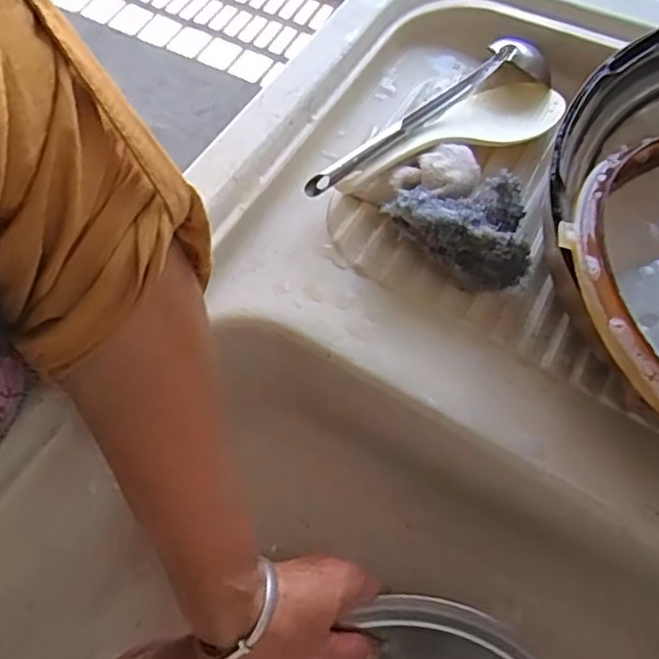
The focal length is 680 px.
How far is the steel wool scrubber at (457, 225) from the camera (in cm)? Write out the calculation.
Endpoints: (383, 212), (525, 212)
Real span ~ 8.7 cm
Span in the image = 525 - 383 = 142 px
Depth = focal length * real span / span in the image = 680 * 8.7 / 142 = 41.7 cm
